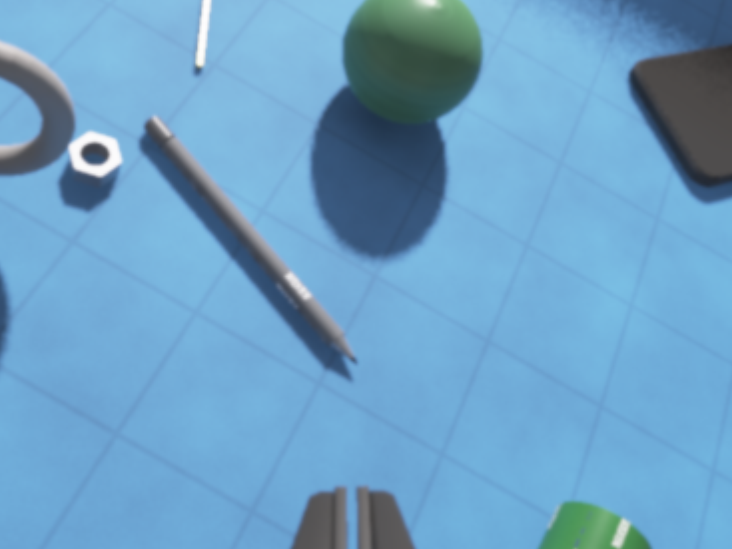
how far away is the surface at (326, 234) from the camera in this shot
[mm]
349 mm
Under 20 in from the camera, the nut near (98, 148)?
Yes
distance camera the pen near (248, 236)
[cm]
33.0 cm
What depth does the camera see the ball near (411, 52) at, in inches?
13.3 in
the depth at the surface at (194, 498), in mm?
293 mm
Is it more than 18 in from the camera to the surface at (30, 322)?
No
